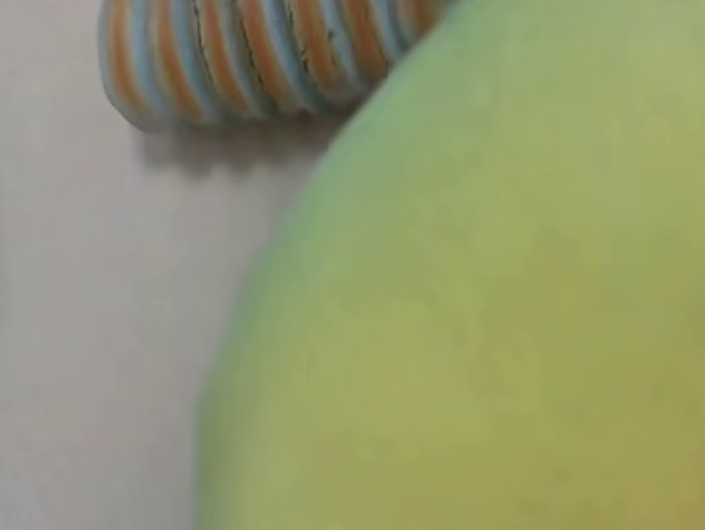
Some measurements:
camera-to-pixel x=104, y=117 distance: 41.1 centimeters
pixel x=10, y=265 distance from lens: 42.6 centimeters
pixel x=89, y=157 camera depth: 41.3 centimeters
